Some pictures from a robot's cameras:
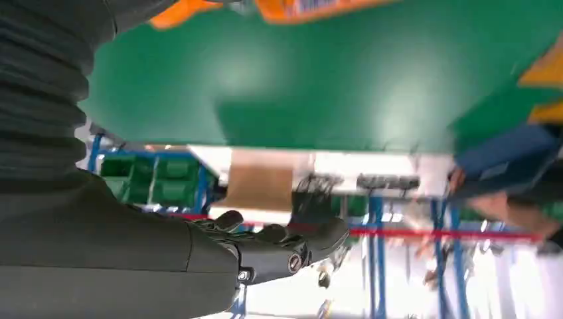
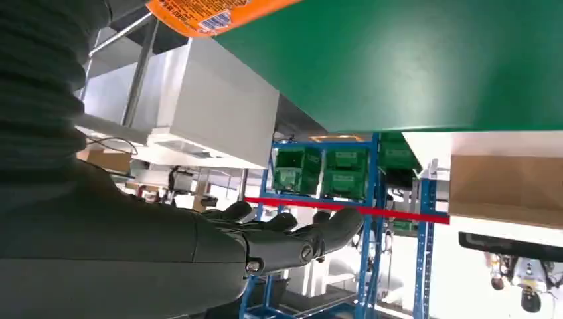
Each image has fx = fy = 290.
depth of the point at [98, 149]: 4.5 ft
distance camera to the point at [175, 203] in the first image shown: 8.4 ft
